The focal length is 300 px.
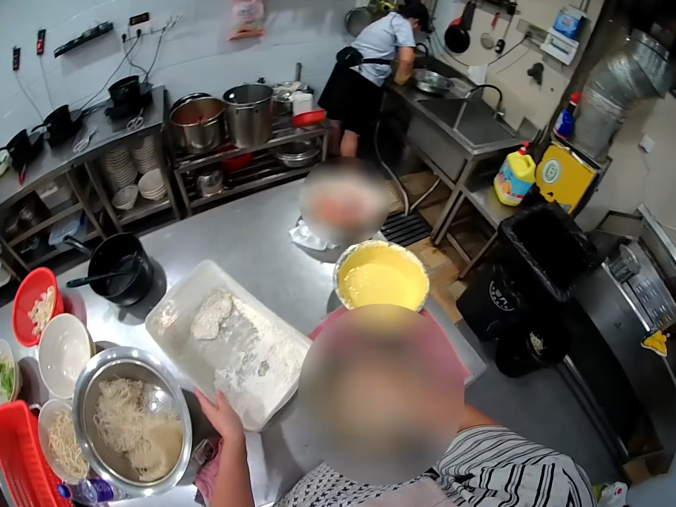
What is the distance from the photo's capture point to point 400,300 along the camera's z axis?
74.0 centimetres

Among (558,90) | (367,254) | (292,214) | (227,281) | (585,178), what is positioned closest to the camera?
(227,281)

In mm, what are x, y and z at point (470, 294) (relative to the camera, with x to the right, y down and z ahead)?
(721, 236, 1497)

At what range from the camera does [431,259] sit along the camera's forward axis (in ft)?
6.102

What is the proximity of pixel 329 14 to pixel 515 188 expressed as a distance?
171.1 centimetres

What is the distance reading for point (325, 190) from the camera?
0.810 m

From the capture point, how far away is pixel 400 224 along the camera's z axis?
1.987 meters

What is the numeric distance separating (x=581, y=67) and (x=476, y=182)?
100.0 cm

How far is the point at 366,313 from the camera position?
0.746m

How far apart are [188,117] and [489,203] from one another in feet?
5.940

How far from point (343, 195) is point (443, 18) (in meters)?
1.912

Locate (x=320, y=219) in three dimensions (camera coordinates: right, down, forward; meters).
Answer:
(-0.050, -0.094, 0.827)

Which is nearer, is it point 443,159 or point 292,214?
point 292,214

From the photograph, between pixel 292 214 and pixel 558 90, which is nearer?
pixel 292 214

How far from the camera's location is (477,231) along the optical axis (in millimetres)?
2004

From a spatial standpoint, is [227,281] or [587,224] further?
[587,224]

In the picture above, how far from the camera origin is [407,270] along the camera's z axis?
77.7 cm

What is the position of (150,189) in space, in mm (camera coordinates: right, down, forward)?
(-1153, -365, 1502)

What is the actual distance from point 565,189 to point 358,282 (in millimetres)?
1222

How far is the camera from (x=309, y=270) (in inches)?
32.46

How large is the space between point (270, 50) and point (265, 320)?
1.889 metres

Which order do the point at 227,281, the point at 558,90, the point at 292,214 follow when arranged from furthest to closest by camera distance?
the point at 558,90
the point at 292,214
the point at 227,281

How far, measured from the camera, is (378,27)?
1381 mm
